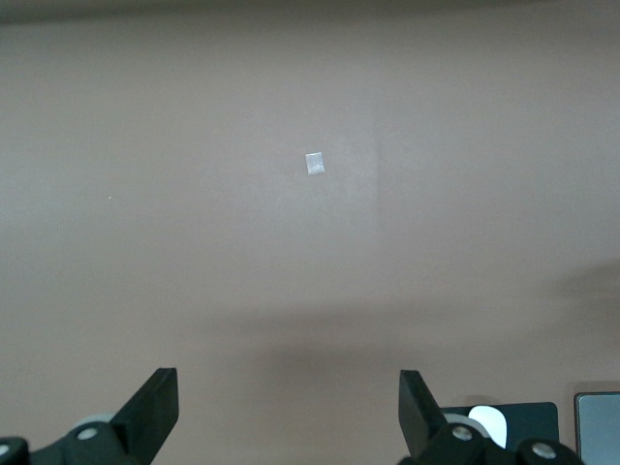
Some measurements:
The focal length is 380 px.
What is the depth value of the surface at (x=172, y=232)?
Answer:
about 57.8 cm
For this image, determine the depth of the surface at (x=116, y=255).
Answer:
about 58.4 cm
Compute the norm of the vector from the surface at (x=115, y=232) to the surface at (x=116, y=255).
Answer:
about 3.6 cm
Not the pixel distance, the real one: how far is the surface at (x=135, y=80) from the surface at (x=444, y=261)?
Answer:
about 54.4 cm
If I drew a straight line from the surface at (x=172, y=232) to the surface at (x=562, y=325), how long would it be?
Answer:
about 60.2 cm
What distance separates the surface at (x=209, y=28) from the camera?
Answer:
about 56.4 cm
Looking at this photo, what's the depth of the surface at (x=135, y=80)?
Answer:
about 57.3 cm
